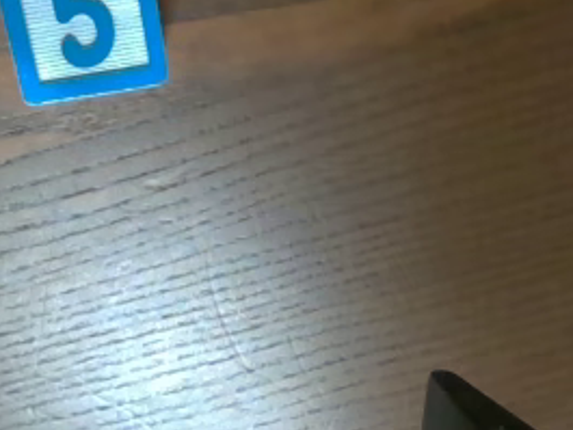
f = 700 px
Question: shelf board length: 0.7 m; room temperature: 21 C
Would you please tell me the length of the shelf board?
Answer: The shelf board is 0.7 m long.

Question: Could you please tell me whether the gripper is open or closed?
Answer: Can't tell; only one dark tip shows.

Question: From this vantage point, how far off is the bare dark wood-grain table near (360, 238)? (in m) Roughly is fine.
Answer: 0.20

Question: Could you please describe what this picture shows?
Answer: A dark wood-grain surface with a blue-bordered block or tile bearing a blue number 5 at the top left, a patch of glare at the lower left, and a dark pointed tip at the bottom right edge.

